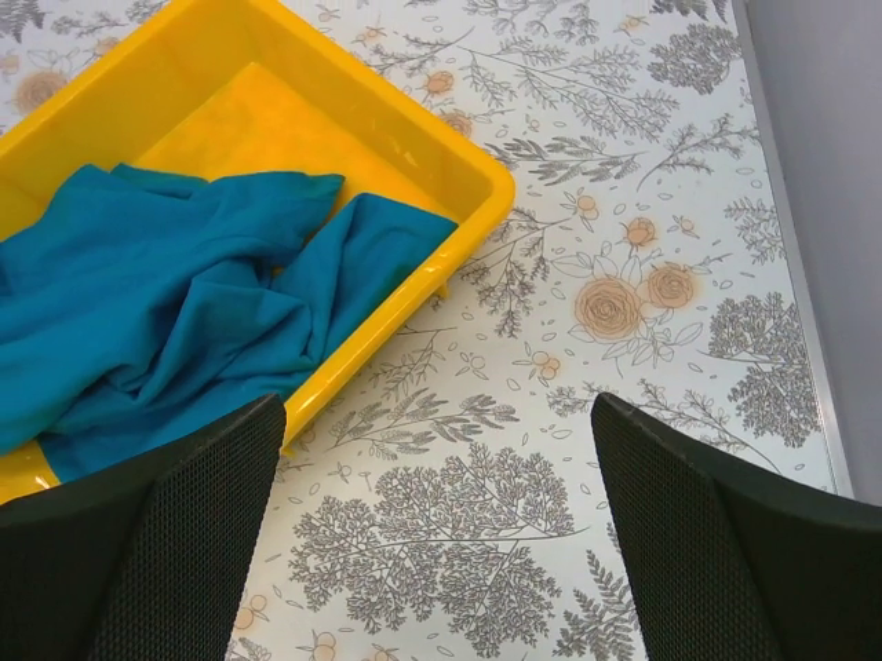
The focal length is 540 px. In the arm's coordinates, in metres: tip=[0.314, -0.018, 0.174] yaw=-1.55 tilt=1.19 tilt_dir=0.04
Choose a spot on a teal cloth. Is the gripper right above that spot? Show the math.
Teal cloth: at (148, 317)
Spot straight below the gripper: (454, 460)
Gap right in the image ≈ -0.140 m
Gap up in the image ≈ 0.058 m
Image right, in the arm's axes = (cos(yaw), sin(yaw)) = (cos(-1.55), sin(-1.55)) = (0.021, -1.000)
Image up, in the arm's axes = (-sin(yaw), cos(yaw)) = (1.000, 0.021)
Move = gap right × image right + gap up × image up = -0.140 × (0.021, -1.000) + 0.058 × (1.000, 0.021) = (0.055, 0.141) m
New position = tip + move = (0.314, -0.018) + (0.055, 0.141) = (0.369, 0.123) m
Distance to move = √(0.055² + 0.141²) = 0.151 m
Lined up (within 0.02 m)? 0.151 ≥ 0.02, so no
